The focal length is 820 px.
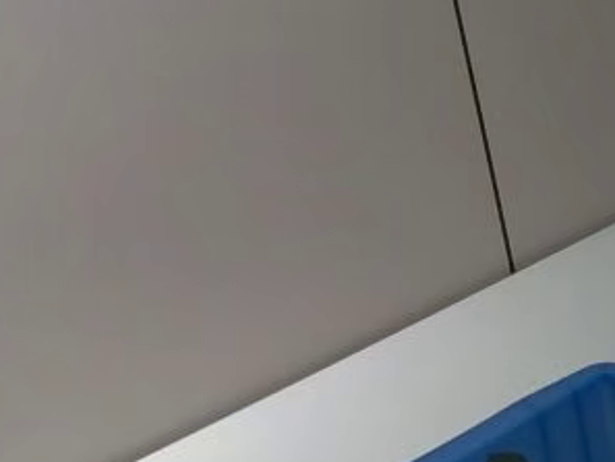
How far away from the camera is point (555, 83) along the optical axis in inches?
26.61

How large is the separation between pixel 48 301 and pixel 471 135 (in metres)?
0.345

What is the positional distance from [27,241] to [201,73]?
0.520 ft

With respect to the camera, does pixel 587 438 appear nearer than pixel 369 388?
Yes

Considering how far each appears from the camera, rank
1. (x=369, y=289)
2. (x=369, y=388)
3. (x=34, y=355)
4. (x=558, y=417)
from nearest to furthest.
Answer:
(x=558, y=417)
(x=34, y=355)
(x=369, y=388)
(x=369, y=289)

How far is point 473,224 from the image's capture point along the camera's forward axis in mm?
671

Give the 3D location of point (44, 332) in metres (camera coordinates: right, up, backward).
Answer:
(-0.174, -0.067, -0.533)

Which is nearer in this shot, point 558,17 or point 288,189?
point 288,189

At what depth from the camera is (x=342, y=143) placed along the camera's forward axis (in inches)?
23.75

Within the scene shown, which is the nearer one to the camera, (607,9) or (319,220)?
(319,220)

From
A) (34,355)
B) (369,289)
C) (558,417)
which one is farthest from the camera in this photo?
(369,289)

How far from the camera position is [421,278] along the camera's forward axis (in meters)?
0.659

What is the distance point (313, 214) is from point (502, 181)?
0.565ft

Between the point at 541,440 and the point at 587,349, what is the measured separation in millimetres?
175

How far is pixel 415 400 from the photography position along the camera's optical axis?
1.800ft

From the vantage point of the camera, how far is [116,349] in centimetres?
55.9

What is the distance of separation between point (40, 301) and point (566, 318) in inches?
14.48

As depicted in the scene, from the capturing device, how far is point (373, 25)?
594 mm

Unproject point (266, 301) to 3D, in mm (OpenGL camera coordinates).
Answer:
(-31, -52, -602)

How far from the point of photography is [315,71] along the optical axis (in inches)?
22.87

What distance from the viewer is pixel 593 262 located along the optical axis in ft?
2.175

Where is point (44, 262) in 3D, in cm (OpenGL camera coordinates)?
(-17.1, -2.0, -52.4)

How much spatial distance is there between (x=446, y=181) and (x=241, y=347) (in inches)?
8.16
